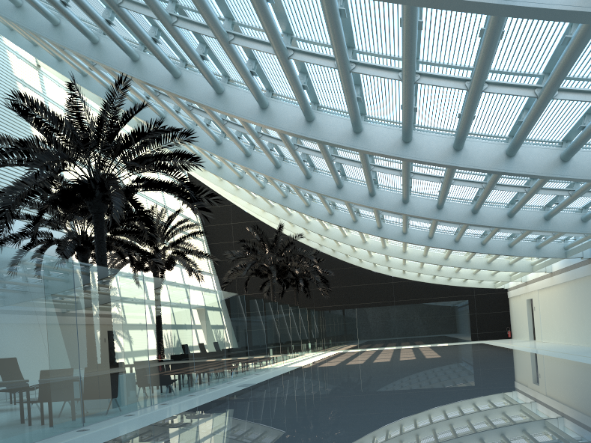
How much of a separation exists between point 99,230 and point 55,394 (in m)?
5.30

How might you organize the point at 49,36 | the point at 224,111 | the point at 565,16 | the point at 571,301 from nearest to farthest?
the point at 565,16 < the point at 224,111 < the point at 49,36 < the point at 571,301

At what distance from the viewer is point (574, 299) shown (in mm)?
25924

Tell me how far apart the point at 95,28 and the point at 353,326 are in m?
30.1

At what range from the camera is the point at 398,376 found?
53.7 ft

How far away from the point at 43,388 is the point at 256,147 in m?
11.9

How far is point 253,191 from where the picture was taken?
1013 inches

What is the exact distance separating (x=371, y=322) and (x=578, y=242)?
2101 centimetres

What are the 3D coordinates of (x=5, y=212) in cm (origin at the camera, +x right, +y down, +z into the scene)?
(-586, -17, 1341)

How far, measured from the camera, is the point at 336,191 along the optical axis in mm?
18977

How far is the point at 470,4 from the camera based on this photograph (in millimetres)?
6597

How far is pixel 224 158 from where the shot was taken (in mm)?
19681

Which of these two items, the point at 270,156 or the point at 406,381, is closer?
the point at 406,381

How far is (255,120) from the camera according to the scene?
43.4 feet

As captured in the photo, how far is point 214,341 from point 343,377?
3.66 m

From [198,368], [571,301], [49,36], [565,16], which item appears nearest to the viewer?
[565,16]

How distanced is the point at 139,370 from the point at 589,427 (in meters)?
8.27

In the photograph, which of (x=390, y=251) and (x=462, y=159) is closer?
(x=462, y=159)

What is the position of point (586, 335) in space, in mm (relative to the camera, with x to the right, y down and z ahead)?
(11038, 4308, 24400)

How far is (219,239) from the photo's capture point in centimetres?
4522

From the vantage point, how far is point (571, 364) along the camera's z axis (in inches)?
652

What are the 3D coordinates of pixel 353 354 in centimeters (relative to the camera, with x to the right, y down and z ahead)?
(316, 714, 3463)
